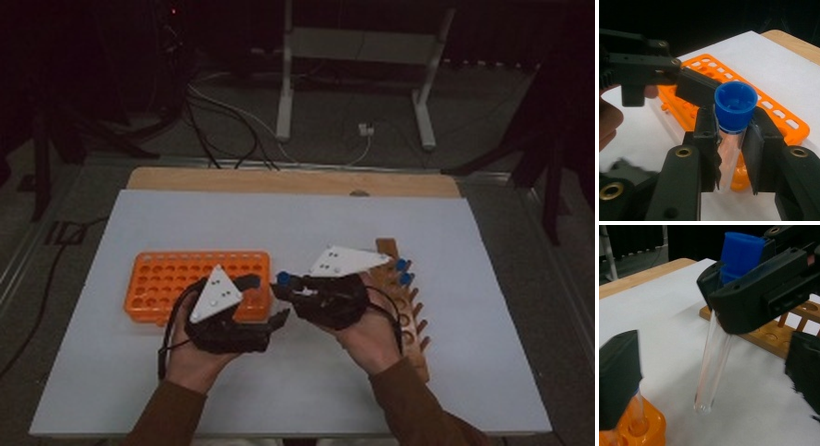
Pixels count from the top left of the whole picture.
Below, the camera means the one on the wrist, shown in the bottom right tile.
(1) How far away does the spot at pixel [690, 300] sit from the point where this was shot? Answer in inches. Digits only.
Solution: 16.9
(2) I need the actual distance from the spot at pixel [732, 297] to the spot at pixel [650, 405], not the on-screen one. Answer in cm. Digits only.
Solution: 14.8
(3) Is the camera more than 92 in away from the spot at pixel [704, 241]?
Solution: no
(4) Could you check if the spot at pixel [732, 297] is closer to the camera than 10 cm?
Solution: yes
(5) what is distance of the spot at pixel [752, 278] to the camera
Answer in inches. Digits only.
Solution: 3.1
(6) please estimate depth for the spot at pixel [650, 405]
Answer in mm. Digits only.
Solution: 183
